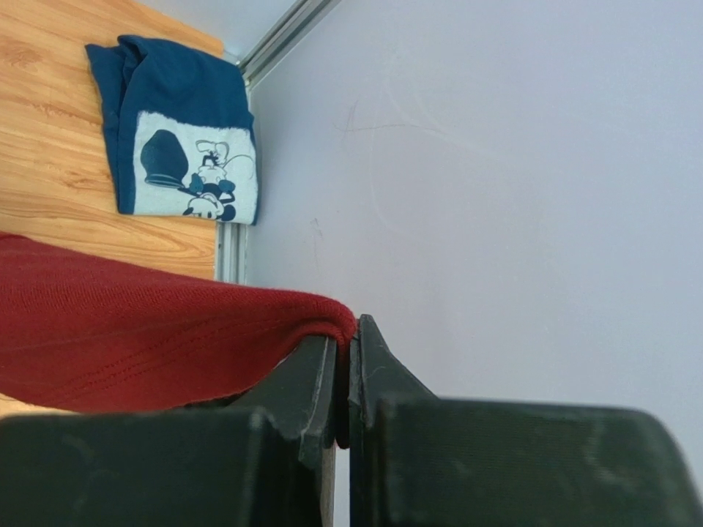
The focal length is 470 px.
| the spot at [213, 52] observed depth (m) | 0.700 |
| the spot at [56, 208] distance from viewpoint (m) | 0.510 |
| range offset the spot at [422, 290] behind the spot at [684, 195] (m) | 0.150 |
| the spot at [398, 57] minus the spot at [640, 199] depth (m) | 0.200 |
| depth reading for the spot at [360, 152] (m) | 0.538 |
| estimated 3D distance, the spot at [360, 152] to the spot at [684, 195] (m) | 0.324 |
